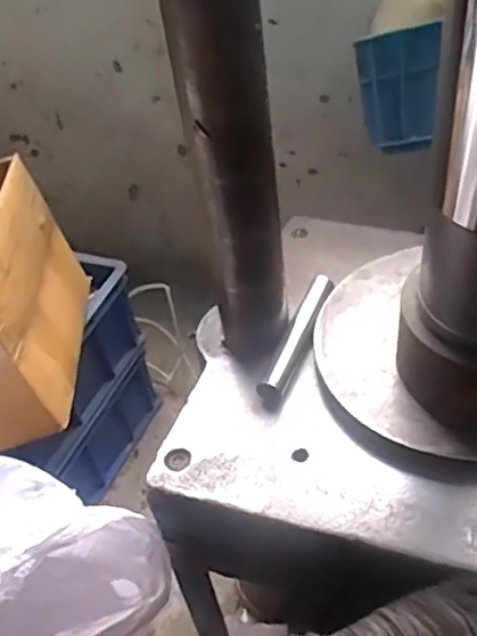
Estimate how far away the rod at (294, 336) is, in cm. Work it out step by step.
Endpoints: (327, 276), (263, 406)
True size ≈ 13.6 cm
Size in pixels = sqrt((327 - 263)^2 + (406 - 276)^2) = 145 px
Focal length ≈ 690 px
Depth = focal length * true size / size in pixels = 690 * 13.6 / 145 = 64.7 cm
